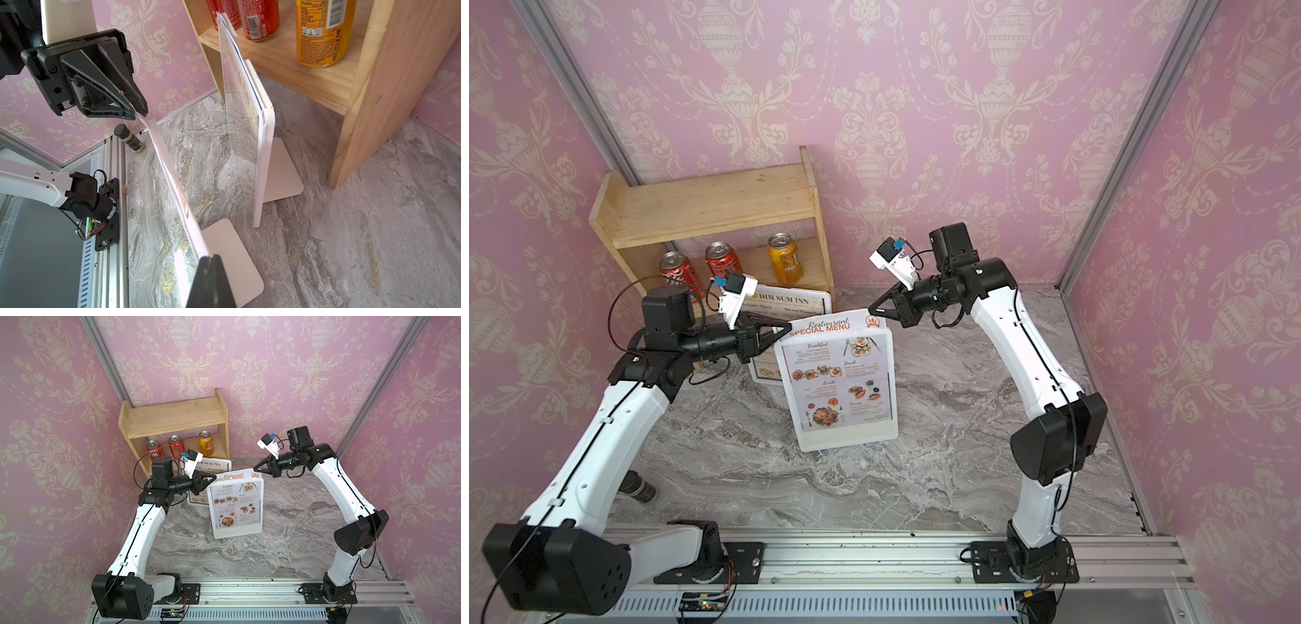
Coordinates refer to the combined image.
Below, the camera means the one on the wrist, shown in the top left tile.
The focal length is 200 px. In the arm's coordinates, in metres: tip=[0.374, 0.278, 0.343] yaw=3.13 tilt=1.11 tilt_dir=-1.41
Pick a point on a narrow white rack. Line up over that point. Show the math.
Narrow white rack: pixel (233, 256)
Where the gripper would land: (267, 294)
Error right in the image: about -0.057 m
Error up in the image: about 0.062 m
Image right, in the arm's axes = (cos(yaw), sin(yaw)) = (cos(3.13), sin(3.13)) = (-1.000, 0.012)
Image up, in the arm's axes = (-sin(yaw), cos(yaw)) = (-0.012, -1.000)
Move = error right * image right + error up * image up = -0.057 * (-1.000, 0.012) + 0.062 * (-0.012, -1.000) = (0.056, -0.063) m
New position = tip + move = (0.374, 0.278) + (0.056, -0.063) = (0.430, 0.215) m
Length of the move = sqrt(0.056^2 + (-0.063)^2) = 0.084 m
Lined up before moving (within 0.02 m)? 0.084 >= 0.02, so no
